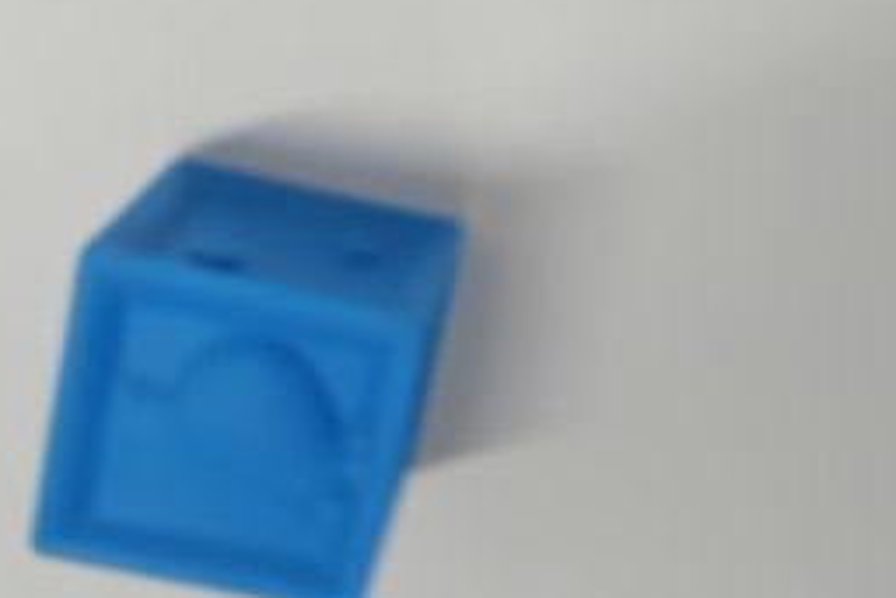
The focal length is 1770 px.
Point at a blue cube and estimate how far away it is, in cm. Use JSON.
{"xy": [253, 312], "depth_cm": 26.8}
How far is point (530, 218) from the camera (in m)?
0.325
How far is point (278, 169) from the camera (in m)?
0.321
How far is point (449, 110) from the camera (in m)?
0.319
